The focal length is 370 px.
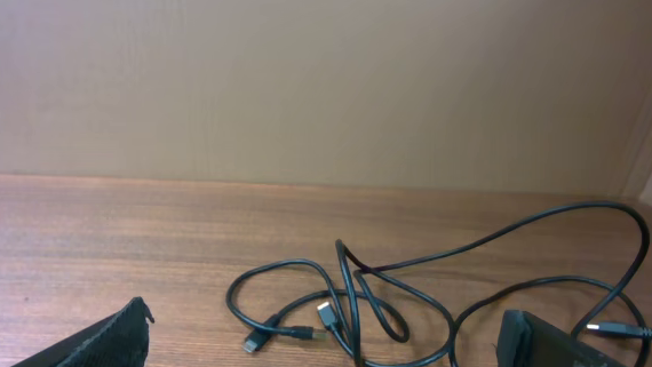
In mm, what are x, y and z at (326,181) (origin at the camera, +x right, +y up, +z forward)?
(1, 4, 643)

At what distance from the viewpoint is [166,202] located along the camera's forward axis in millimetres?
560

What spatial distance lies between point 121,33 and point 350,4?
13.31 inches

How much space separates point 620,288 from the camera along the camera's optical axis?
368 mm

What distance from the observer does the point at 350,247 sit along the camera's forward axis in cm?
46.4

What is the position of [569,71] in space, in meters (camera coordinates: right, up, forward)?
(0.370, 0.170, 0.559)

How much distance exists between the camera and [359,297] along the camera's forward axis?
14.93 inches

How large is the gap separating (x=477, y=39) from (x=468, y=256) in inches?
12.53

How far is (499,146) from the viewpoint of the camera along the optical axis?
0.61m

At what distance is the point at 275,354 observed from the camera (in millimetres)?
311

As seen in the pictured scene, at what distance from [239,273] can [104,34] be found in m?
0.42

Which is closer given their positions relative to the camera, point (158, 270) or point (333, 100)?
point (158, 270)

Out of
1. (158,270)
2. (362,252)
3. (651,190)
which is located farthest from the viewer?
(651,190)

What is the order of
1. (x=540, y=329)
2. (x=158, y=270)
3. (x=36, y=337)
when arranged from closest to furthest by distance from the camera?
(x=540, y=329) → (x=36, y=337) → (x=158, y=270)

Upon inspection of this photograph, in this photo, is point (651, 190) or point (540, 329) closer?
point (540, 329)

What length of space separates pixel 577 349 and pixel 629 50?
0.66 m

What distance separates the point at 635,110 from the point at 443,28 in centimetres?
34.2

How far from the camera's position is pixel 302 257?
1.445 feet

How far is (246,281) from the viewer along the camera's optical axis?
39.7 cm

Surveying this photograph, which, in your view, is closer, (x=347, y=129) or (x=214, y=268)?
(x=214, y=268)

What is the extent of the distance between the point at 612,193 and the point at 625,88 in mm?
185

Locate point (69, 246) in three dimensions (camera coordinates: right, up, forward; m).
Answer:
(-0.311, -0.076, 0.447)

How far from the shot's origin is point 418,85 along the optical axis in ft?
1.88
